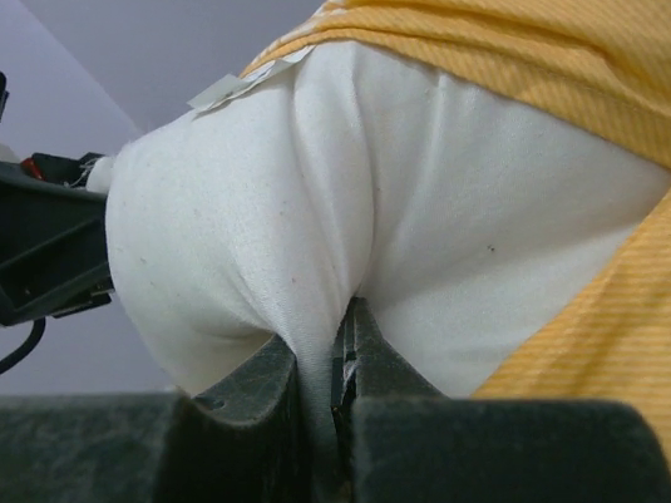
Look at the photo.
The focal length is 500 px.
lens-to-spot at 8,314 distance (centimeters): 22.0
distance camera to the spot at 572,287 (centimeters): 14.1
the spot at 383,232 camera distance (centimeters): 14.4
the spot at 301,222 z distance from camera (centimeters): 12.6
